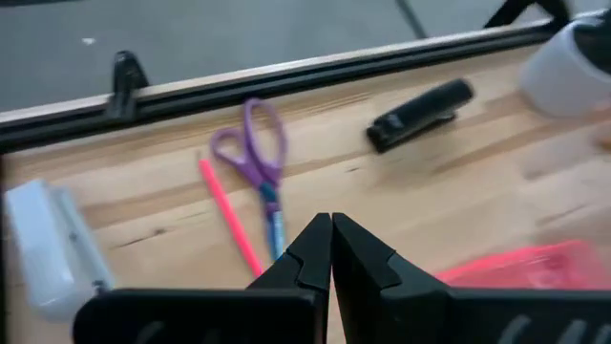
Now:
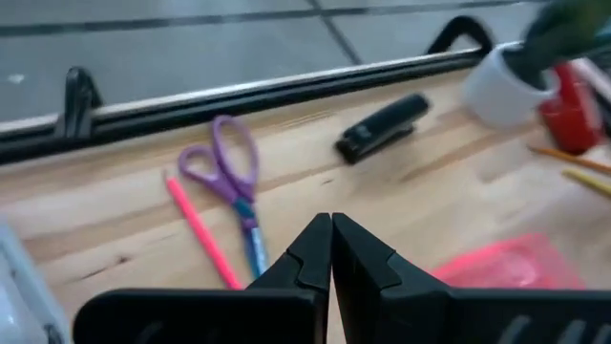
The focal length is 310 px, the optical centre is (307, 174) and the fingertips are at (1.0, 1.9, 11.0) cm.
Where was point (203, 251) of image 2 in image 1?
[228, 232]
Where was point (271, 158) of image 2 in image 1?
[302, 142]
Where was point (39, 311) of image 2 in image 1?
[90, 270]
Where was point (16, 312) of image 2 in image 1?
[74, 269]
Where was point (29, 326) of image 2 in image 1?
[80, 281]
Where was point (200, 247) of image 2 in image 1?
[225, 228]
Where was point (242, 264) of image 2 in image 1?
[262, 245]
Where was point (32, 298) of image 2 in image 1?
[87, 259]
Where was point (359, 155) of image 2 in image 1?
[388, 144]
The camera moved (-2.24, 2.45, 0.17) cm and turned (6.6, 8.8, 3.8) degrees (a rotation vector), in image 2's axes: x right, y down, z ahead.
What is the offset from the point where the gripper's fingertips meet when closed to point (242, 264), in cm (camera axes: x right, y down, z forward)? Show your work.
Match in image 1: (262, 245)
Lens distortion: small
Corrected for the turn = (262, 245) rotated by (-6.6, -8.8, -3.8) degrees = (216, 292)
Disparity in y = 292 − 264 = 28 px
Pixels from centre = 292 − 174 = 118 px
Depth = (focal length × move down − pixels from centre × move ahead) ÷ disparity = (310 × 2.45 − 118 × 0.17) ÷ 28 = (759.5 − 20.06) ÷ 28 = 739.44 ÷ 28 = 26.4 cm
Right of the camera = (x − centre x) × depth ÷ focal length = (242 − 307) × 26.4 ÷ 310 = -5.5 cm
Down from the camera = (y − centre y) × depth ÷ focal length = (264 − 174) × 26.4 ÷ 310 = 7.7 cm
Offset = (right, down, depth) − fingertips = (-5.5, 7.7, 26.4) − (1.0, 1.9, 11.0) = (-6.5, 5.8, 15.4) cm
Between the fingers? no
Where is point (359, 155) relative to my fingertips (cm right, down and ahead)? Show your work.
Match in image 1: (388, 144)
Lens distortion: small
Corrected for the turn = (388, 144) rotated by (-6.6, -8.8, -3.8) degrees = (338, 177)
Disparity in y = 177 − 155 = 22 px
Pixels from centre = 177 − 174 = 3 px
Depth = (focal length × move down − pixels from centre × move ahead) ÷ disparity = (310 × 2.45 − 3 × 0.17) ÷ 22 = (759.5 − 0.51) ÷ 22 = 758.99 ÷ 22 = 34.5 cm
Right of the camera = (x − centre x) × depth ÷ focal length = (359 − 307) × 34.5 ÷ 310 = 5.8 cm
Down from the camera = (y − centre y) × depth ÷ focal length = (155 − 174) × 34.5 ÷ 310 = -2.1 cm
Offset = (right, down, depth) − fingertips = (5.8, -2.1, 34.5) − (1.0, 1.9, 11.0) = (4.8, -4.0, 23.5) cm
Between the fingers? no
